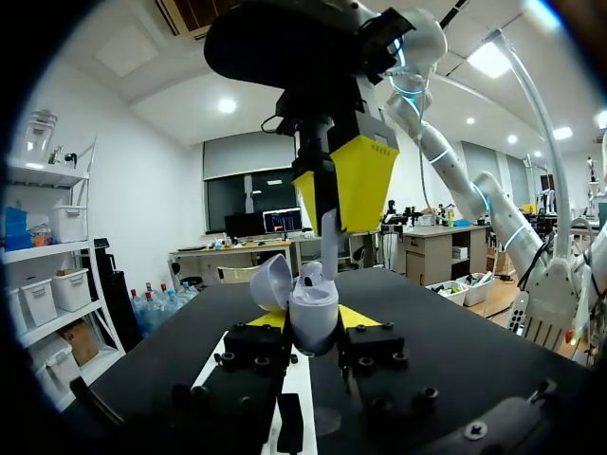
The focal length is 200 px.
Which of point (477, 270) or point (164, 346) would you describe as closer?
point (164, 346)

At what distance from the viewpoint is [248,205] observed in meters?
3.02

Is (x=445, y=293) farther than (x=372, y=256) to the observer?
No

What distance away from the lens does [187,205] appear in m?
2.71

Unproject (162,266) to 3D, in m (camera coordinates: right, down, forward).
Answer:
(-1.885, 0.444, 1.966)

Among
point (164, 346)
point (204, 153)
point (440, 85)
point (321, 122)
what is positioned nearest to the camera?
point (321, 122)

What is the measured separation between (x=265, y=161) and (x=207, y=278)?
197.9cm

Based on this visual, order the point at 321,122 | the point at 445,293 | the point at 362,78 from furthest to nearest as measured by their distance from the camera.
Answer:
the point at 445,293 > the point at 321,122 > the point at 362,78

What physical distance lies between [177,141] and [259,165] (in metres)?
1.43

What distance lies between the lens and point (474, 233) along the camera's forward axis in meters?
1.61

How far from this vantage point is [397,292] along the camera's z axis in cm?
46.6

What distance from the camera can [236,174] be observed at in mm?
2941

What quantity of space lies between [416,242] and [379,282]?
1415mm

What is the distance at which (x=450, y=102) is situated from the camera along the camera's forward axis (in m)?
1.79

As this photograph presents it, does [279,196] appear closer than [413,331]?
No

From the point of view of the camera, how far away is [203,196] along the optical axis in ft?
9.59

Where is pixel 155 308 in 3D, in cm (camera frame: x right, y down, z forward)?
(-130.4, 63.7, 117.8)

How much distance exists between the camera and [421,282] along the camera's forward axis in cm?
165.6

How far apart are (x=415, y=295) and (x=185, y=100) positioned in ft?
8.46

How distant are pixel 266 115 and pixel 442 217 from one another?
2.73 m

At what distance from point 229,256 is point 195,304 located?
225.1 cm

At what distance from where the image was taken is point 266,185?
3.02 metres

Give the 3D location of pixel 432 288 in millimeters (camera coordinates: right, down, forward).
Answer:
(1065, 506, 1491)
